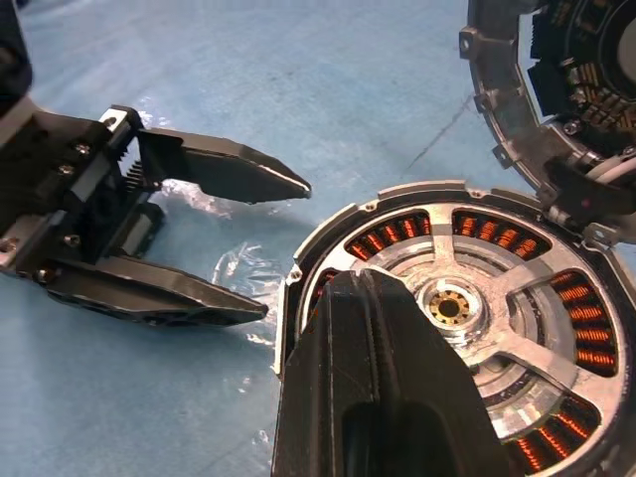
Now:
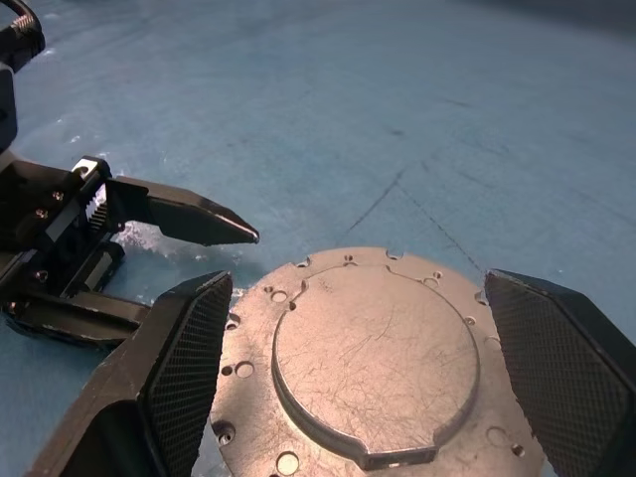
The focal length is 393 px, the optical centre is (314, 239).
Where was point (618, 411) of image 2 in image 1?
on the gripper
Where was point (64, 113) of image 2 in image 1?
[102, 60]
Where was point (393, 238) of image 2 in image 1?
[464, 169]
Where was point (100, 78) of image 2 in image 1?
[136, 20]
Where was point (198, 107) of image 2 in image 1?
[237, 42]
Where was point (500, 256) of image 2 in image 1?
hidden
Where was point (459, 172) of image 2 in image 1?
hidden
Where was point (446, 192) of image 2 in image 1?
hidden
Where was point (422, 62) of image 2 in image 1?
out of view
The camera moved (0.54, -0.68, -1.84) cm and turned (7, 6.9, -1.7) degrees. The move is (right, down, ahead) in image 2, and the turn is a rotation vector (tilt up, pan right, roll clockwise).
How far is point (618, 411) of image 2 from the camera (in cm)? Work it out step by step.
Same point in image 1: it moves with the camera, so can't triangulate
Depth by eye ≈ 6.0 cm
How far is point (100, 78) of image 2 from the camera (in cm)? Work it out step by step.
Same point in image 1: (136, 20)
Lens distortion: small
With the camera's turn undone = (136, 20) rotated by (-7, -6.9, 1.7) degrees = (95, 62)
Disparity in y = 62 - 78 = -16 px
Pixels from centre = 62 - 239 = -177 px
Depth = (focal length * move down - pixels from centre * move ahead) / disparity = (393 * (-0.68) - (-177) * (-1.84)) / (-16) = (-267.24 - 325.68) / (-16) = -592.92 / (-16) = 37.1 cm
